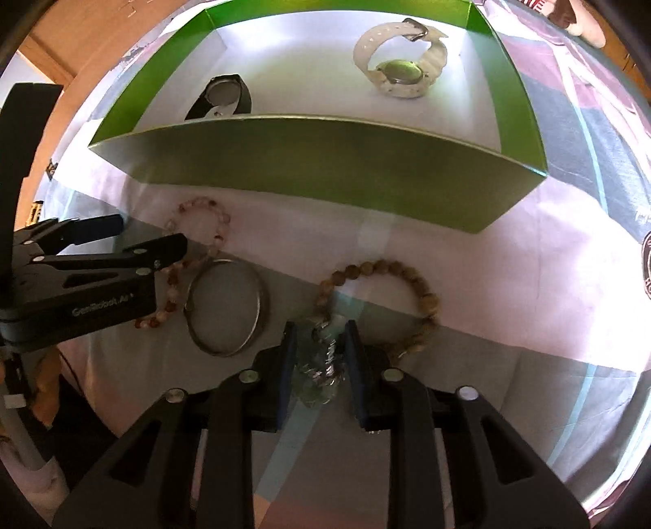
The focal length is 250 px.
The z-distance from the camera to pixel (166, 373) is 5 in.
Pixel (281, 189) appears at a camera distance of 5 in.
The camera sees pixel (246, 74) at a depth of 7 in.
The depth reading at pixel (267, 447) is 4 in.
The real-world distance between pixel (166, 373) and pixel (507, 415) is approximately 8 in.
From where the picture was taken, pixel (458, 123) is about 5 in away.
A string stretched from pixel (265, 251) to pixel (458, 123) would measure 6 in.
